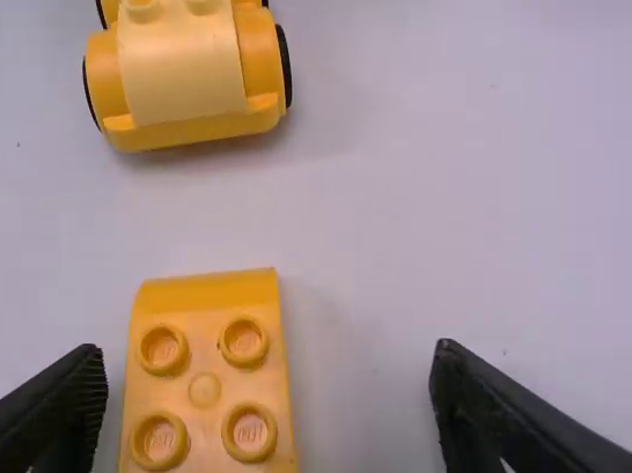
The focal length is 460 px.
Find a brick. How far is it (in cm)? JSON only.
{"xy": [205, 381], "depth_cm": 8.4}
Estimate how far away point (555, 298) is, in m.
0.112
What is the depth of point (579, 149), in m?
0.138
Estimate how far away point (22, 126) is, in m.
0.159
